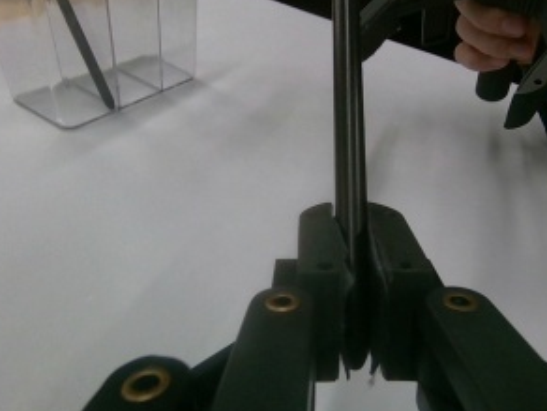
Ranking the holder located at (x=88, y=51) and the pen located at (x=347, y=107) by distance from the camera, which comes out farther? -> holder
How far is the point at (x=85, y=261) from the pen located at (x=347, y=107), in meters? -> 0.158
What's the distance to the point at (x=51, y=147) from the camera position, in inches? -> 10.5
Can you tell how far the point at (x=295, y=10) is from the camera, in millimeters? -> 544
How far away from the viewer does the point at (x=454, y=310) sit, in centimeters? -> 6.7
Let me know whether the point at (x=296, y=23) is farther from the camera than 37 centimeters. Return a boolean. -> True
